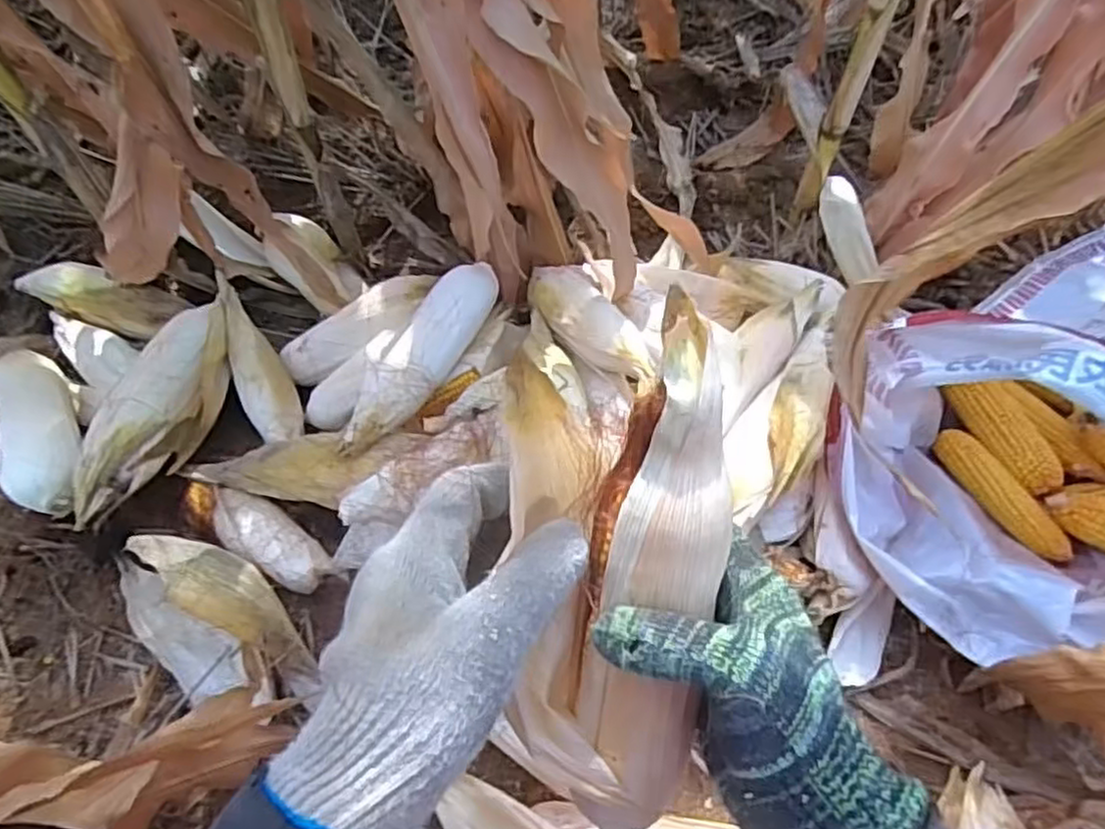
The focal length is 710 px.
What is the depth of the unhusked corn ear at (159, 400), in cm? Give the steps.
Edge pixels: (225, 328), (72, 514)
Real span ≈ 26.9 cm
Span in pixels = √((225 - 72)² + (514 - 328)²) = 241 px
Distance from the camera = focal length × real span / span in pixels = 710 × 26.9 / 241 = 79.2 cm
